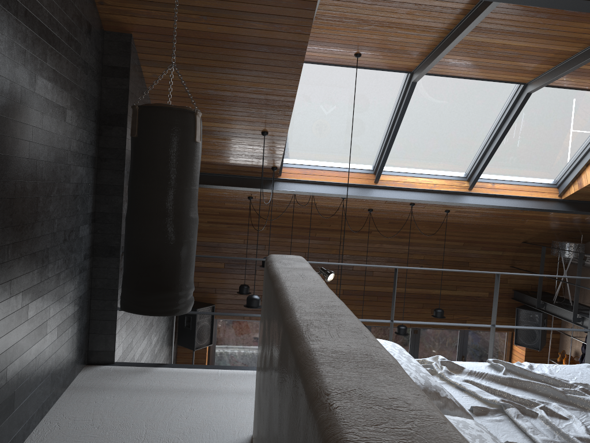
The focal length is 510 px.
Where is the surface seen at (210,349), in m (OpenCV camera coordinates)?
(-1.55, 2.36, 9.34)

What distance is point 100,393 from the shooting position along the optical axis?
3.54 m

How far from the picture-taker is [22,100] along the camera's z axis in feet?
8.26

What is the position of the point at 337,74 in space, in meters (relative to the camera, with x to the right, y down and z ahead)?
(0.48, -1.62, 5.66)

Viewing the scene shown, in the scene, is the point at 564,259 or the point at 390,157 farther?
the point at 564,259

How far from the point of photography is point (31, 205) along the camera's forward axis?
2723 mm

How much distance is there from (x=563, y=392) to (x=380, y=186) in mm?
4642

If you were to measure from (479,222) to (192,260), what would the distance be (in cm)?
604

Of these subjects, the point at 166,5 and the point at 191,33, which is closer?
the point at 166,5

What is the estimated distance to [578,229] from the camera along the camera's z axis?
8294mm

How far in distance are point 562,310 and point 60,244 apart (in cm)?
748

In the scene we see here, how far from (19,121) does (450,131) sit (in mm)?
5110

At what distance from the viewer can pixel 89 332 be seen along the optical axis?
409 cm

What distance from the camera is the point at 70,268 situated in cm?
349

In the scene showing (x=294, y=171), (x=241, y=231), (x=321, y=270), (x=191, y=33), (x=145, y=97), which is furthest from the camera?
(x=241, y=231)

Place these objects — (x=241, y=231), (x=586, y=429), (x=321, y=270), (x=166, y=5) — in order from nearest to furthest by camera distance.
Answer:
(x=586, y=429), (x=321, y=270), (x=166, y=5), (x=241, y=231)

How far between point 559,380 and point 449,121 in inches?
168

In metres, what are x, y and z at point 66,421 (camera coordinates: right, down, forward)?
(-1.38, 1.22, 3.09)

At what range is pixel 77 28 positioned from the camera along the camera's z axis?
130 inches

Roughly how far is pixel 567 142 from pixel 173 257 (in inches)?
220

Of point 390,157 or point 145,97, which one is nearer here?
point 145,97

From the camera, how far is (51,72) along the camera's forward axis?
2889mm

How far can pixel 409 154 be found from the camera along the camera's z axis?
668 cm
